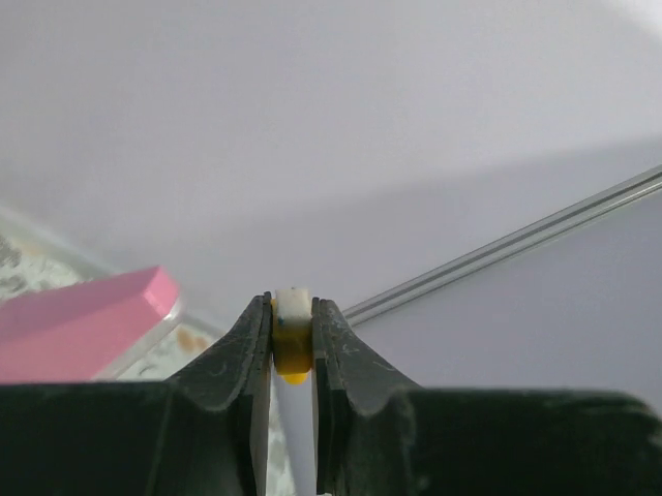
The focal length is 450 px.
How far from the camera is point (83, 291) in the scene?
1.046 feet

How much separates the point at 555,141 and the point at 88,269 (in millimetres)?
633

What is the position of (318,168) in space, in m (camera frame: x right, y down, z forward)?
(-0.016, -0.094, 0.531)

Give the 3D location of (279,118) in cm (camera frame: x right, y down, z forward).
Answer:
(-5.4, -13.4, 45.8)

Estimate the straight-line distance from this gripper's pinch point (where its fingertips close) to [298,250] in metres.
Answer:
0.503

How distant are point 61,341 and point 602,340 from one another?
2.348 feet

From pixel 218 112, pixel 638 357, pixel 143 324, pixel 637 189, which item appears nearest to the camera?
pixel 143 324

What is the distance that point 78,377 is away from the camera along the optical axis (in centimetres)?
31.0

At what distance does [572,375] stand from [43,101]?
756 mm

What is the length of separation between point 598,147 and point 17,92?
0.711m

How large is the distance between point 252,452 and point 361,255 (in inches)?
25.36

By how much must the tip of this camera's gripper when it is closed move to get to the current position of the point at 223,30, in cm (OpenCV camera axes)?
(-7.9, -20.4, 22.2)

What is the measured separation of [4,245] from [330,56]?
1.243 feet

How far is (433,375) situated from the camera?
75.7cm

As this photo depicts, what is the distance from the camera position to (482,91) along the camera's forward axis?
0.509 m

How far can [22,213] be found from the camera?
0.455 meters

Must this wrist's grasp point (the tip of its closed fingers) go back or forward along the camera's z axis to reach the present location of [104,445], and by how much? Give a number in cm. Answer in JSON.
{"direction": "back", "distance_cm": 11.9}

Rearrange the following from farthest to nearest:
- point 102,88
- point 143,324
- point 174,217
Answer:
point 174,217, point 102,88, point 143,324

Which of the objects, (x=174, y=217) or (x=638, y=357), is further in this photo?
(x=638, y=357)

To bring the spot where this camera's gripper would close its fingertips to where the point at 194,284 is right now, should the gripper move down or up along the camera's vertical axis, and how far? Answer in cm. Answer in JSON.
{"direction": "down", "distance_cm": 3.4}

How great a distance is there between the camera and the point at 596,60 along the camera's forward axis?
0.522m

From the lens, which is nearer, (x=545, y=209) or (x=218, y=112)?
(x=218, y=112)

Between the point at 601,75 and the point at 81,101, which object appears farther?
the point at 601,75

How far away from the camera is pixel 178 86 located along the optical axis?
39.7cm

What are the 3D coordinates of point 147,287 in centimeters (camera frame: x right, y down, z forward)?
(-12.8, 2.8, 30.1)

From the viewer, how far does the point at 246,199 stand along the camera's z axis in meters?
0.537

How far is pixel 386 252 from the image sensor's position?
72.0 cm
